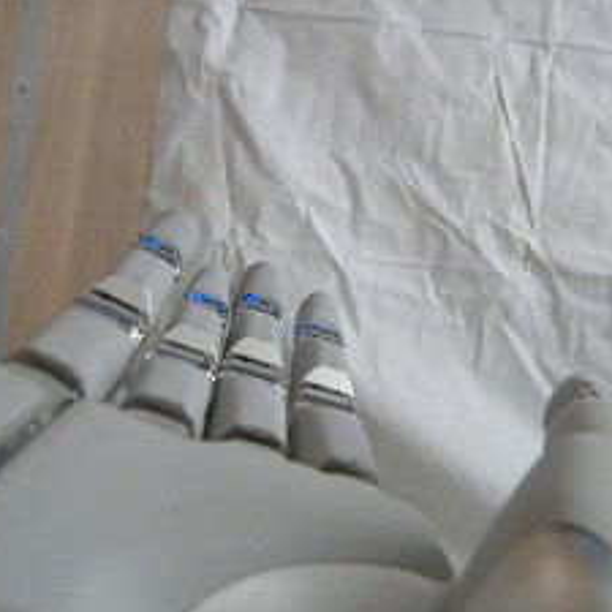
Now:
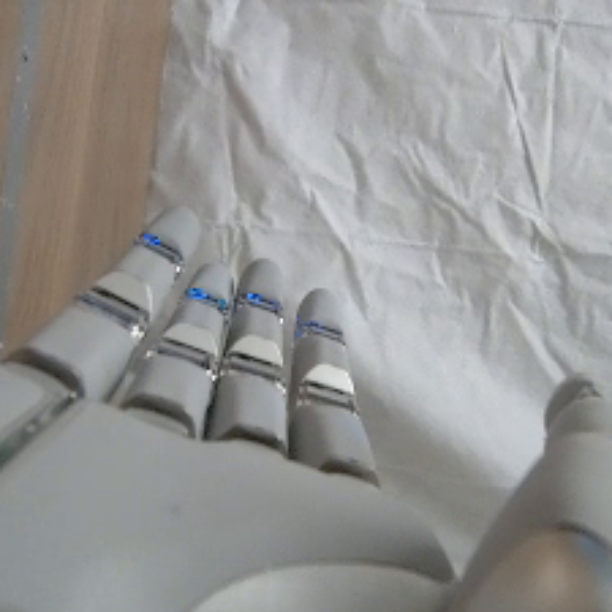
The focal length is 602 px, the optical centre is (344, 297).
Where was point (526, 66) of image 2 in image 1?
[519, 87]
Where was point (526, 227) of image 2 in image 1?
[518, 246]
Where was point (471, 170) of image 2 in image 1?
[465, 189]
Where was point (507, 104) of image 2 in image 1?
[500, 124]
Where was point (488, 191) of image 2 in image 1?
[481, 210]
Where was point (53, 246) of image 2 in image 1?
[48, 270]
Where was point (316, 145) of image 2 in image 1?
[311, 164]
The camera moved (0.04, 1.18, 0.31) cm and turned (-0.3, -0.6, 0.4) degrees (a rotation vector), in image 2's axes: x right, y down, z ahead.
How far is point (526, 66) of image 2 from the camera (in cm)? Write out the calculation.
Match in image 1: (519, 87)
Lens distortion: small, but non-square pixels can throw off triangulation
Depth by eye ≈ 56.8 cm
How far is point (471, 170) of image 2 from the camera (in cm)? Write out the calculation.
Match in image 1: (465, 189)
Lens distortion: small, but non-square pixels can throw off triangulation
Depth by eye ≈ 56.5 cm
